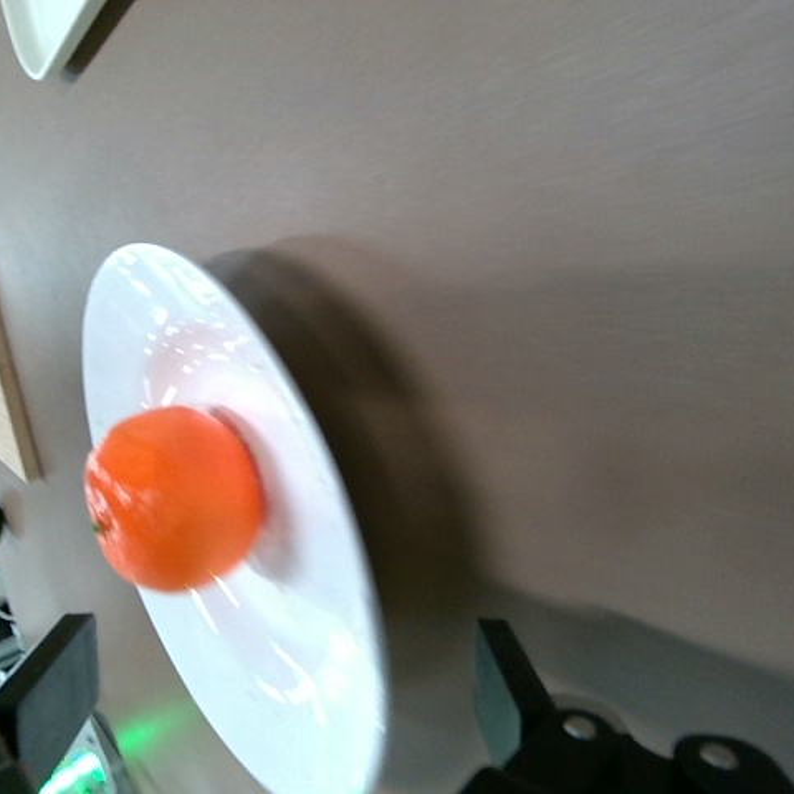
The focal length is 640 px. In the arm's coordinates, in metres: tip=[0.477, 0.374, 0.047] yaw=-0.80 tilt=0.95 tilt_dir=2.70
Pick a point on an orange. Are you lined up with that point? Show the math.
Orange: at (176, 508)
Going straight down, the gripper lands at: (428, 556)
Gap right in the image ≈ -0.081 m
Gap up in the image ≈ -0.005 m (measured parallel to the ground, though from here the point appears above the landing spot)
Image right, in the arm's axes = (cos(yaw), sin(yaw)) = (cos(-0.80), sin(-0.80)) = (0.697, -0.717)
Image up, in the arm's axes = (-sin(yaw), cos(yaw)) = (0.717, 0.697)
Move = gap right × image right + gap up × image up = -0.081 × (0.697, -0.717) + (-0.005) × (0.717, 0.697) = (-0.060, 0.055) m
New position = tip + move = (0.477, 0.374) + (-0.060, 0.055) = (0.417, 0.429) m
Distance to move = √((-0.060)² + 0.055²) = 0.081 m
Lined up (within 0.02 m)? 0.081 ≥ 0.02, so no
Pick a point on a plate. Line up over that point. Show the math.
Plate: at (275, 645)
Going straight down, the gripper lands at: (428, 556)
Gap right in the image ≈ -0.071 m
Gap up in the image ≈ -0.082 m
Image right, in the arm's axes = (cos(yaw), sin(yaw)) = (cos(-0.80), sin(-0.80)) = (0.697, -0.717)
Image up, in the arm's axes = (-sin(yaw), cos(yaw)) = (0.717, 0.697)
Move = gap right × image right + gap up × image up = -0.071 × (0.697, -0.717) + (-0.082) × (0.717, 0.697) = (-0.108, -0.006) m
New position = tip + move = (0.477, 0.374) + (-0.108, -0.006) = (0.369, 0.368) m
Distance to move = √((-0.108)² + (-0.006)²) = 0.108 m
Lined up before the move (within 0.02 m)? 0.108 ≥ 0.02, so no
